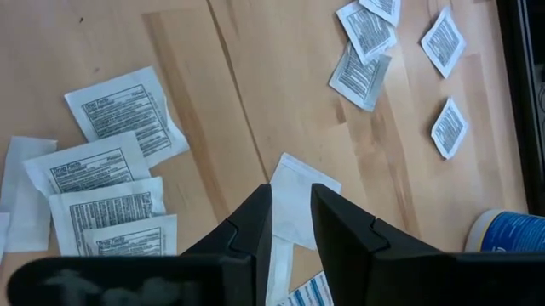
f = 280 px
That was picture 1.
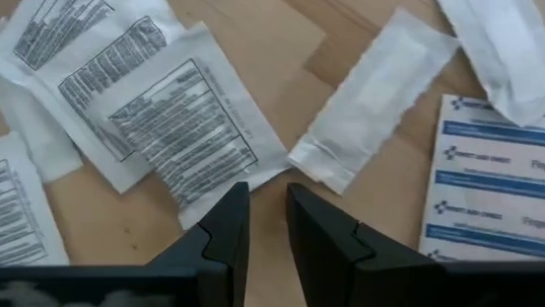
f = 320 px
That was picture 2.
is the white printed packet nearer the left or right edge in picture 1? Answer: Left
